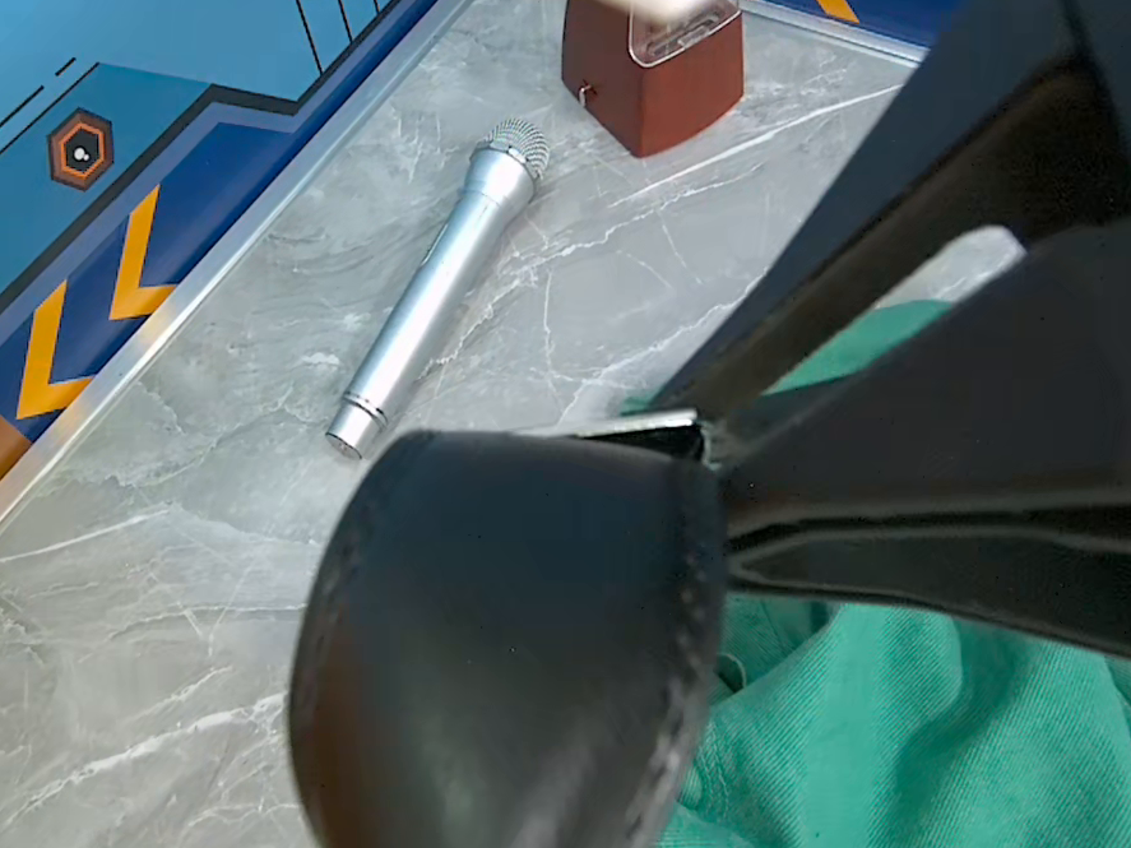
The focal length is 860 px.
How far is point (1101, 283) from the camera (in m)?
0.072
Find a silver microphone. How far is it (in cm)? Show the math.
Location: (511, 153)
Opposite edges: (351, 454), (530, 123)
Apparent size = sqrt((530 - 351)^2 + (454 - 123)^2) = 376 px
Physical size: about 24.6 cm
Distance = focal length * physical size / apparent size = 860 * 24.6 / 376 = 56.3 cm
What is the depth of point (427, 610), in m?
0.073
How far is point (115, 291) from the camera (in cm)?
57.4
